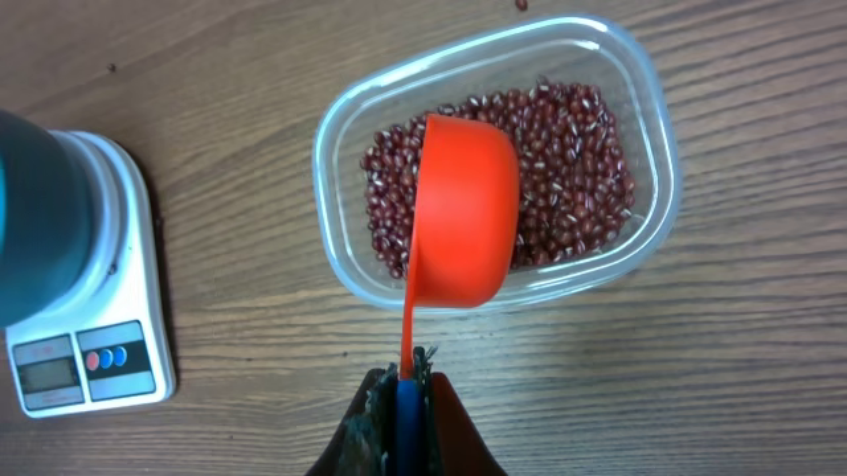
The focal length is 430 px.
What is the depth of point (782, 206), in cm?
21.4
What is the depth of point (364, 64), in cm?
29.2
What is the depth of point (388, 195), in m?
0.232
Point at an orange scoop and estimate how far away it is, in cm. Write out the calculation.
Pixel: (466, 202)
Edges: (412, 246), (509, 256)
Apparent size = √((509 − 412)² + (256 − 246)²) = 98 px
Actual size ≈ 2.8 cm
Distance = focal length × actual size ÷ apparent size = 430 × 2.8 ÷ 98 = 12.3 cm
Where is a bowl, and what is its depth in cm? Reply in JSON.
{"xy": [572, 48], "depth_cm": 18.8}
